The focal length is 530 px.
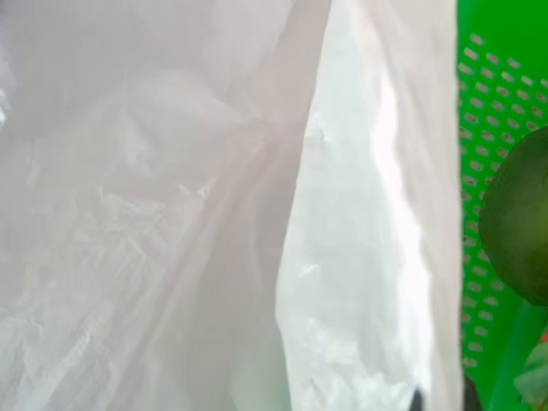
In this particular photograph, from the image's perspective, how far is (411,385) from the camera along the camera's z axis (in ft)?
0.302

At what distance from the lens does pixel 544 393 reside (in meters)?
0.132

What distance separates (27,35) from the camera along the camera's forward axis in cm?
19.4

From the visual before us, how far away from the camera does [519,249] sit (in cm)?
20.4
